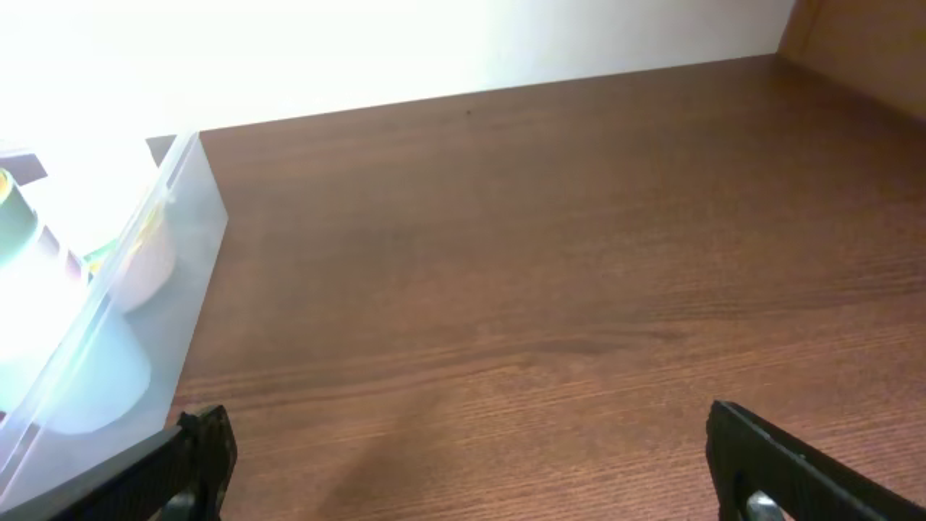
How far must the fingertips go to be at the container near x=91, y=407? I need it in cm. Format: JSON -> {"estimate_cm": 20.5}
